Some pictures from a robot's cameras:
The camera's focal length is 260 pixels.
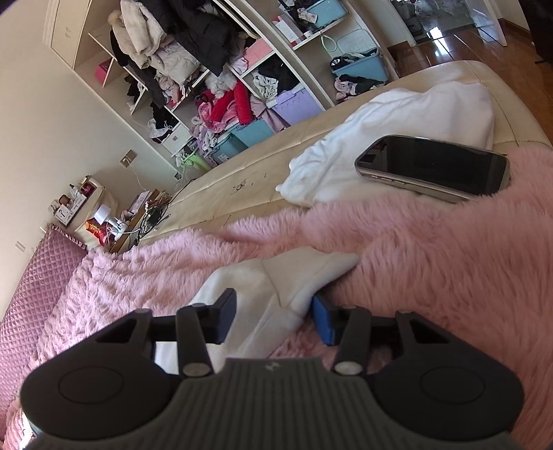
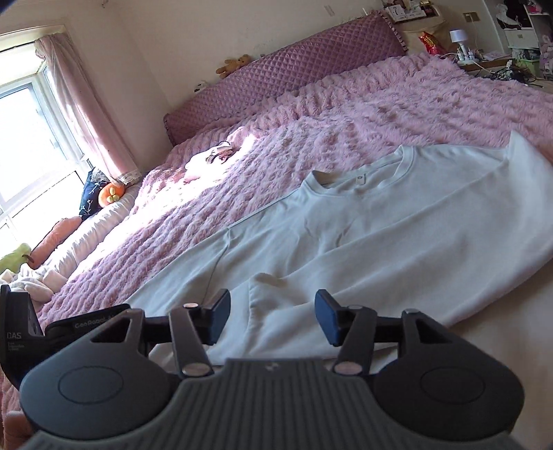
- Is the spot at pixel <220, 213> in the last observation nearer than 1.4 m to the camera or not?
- yes
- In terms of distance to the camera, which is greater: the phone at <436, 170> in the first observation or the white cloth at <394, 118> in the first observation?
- the white cloth
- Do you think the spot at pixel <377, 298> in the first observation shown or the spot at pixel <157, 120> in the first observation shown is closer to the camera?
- the spot at pixel <377, 298> in the first observation shown
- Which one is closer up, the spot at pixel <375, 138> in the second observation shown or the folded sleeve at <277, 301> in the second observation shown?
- the folded sleeve at <277, 301> in the second observation shown
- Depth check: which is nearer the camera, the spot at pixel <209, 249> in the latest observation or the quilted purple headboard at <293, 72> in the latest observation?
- the spot at pixel <209, 249> in the latest observation
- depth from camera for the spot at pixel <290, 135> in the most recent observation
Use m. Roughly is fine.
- 1.11 m
